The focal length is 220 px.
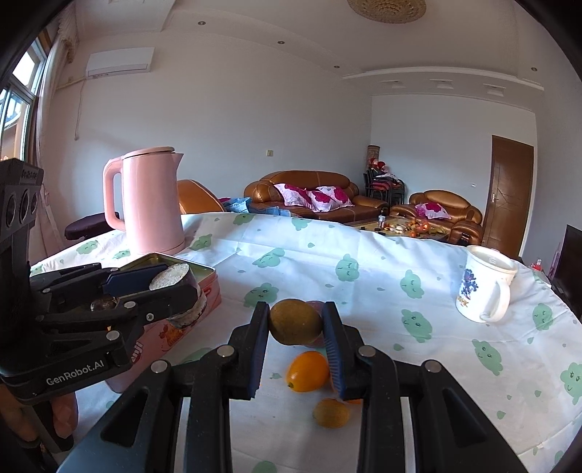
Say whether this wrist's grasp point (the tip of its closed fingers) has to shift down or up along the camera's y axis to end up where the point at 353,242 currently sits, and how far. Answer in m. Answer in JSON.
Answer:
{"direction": "up", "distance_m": 0.052}

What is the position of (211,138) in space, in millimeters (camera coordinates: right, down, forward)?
(-979, -1337, 2303)

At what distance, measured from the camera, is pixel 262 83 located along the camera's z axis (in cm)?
241.5

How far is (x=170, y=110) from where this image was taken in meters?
1.85

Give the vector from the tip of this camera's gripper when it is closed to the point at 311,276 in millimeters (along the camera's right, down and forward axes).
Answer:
(29, 6, 243)

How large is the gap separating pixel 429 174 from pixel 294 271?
4215mm

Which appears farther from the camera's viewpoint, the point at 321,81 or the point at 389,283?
the point at 321,81

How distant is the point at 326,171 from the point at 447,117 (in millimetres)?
2646

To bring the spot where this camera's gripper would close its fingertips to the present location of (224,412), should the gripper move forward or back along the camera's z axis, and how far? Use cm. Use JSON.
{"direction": "back", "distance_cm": 7.8}

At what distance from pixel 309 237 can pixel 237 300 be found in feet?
0.68

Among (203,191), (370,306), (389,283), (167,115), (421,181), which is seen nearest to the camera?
(370,306)

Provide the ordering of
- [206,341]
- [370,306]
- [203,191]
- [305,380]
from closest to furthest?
[305,380] < [206,341] < [370,306] < [203,191]

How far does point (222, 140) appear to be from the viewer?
7.849ft

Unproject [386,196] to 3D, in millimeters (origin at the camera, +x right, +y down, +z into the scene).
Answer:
(1678, -986, 3723)

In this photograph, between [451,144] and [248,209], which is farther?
[451,144]

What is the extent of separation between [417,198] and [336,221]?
1.93 meters

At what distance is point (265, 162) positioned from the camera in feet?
9.44

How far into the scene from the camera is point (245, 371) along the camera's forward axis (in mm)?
71

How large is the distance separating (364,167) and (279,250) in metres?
4.45

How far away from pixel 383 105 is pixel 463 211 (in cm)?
273.7

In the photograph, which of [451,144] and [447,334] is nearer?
[447,334]

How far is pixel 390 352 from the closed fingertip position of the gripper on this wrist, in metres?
0.15

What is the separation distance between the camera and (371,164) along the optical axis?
13.253ft

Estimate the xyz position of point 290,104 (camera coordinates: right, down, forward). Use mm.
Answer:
(-50, -2166, 2795)

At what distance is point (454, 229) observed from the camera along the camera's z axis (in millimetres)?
2470

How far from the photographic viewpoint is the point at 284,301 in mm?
117

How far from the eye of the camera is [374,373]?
6.4cm
